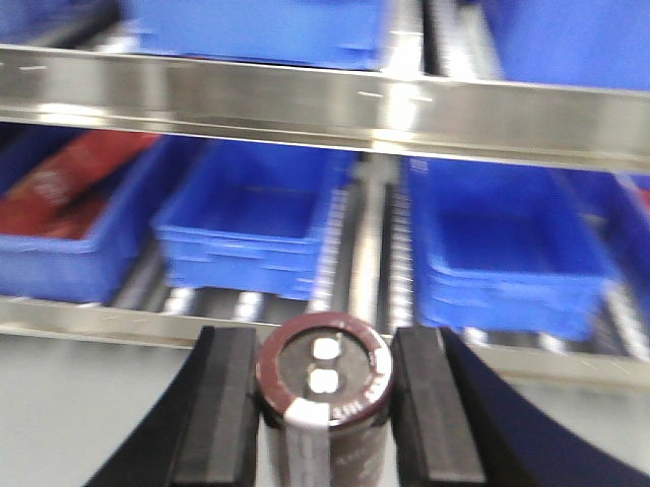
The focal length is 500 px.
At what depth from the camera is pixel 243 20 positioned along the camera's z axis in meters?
0.60

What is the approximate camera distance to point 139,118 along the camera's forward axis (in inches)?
25.12

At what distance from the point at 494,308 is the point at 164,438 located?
87.0 cm

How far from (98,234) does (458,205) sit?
66.7cm

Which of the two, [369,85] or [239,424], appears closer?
[239,424]

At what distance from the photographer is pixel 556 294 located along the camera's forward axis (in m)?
0.87

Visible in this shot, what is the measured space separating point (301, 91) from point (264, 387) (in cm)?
55.3

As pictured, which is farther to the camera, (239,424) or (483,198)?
(483,198)

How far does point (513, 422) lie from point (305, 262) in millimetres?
769

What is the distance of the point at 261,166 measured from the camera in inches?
41.92

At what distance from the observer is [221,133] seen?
2.072ft

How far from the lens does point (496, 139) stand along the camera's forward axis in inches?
24.64

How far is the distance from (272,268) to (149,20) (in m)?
0.42

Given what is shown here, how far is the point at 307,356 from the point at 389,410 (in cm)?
1.9

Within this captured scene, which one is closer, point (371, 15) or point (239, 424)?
point (239, 424)

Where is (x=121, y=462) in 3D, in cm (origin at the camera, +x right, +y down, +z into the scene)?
(-2.8, 3.2, 7.2)

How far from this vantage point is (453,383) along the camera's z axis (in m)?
0.09

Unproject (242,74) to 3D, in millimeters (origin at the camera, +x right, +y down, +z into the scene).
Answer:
(-85, -164, 547)

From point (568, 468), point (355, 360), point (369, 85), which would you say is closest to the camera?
point (568, 468)

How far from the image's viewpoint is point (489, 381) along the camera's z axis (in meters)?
0.09

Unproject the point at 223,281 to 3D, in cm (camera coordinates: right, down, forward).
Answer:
(-17.8, 9.5, 92.4)

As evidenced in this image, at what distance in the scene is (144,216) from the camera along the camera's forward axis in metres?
0.97

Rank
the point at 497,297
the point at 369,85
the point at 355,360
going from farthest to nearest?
the point at 497,297 → the point at 369,85 → the point at 355,360
